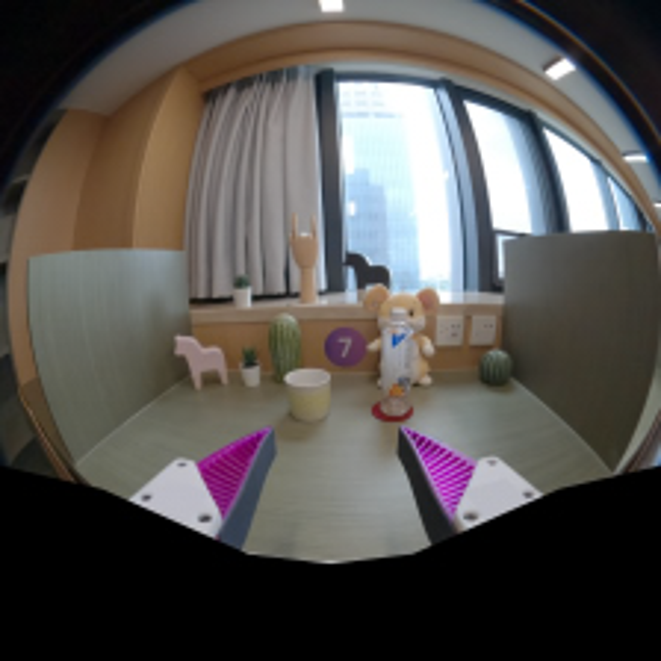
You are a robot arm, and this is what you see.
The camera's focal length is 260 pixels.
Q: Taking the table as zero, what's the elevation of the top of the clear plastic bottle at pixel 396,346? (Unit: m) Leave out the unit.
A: 0.203
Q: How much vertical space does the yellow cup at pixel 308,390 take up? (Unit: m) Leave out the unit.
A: 0.085
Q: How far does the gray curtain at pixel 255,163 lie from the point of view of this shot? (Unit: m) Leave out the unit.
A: 0.902
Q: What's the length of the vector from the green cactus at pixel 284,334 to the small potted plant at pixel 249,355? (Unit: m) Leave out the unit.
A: 0.121
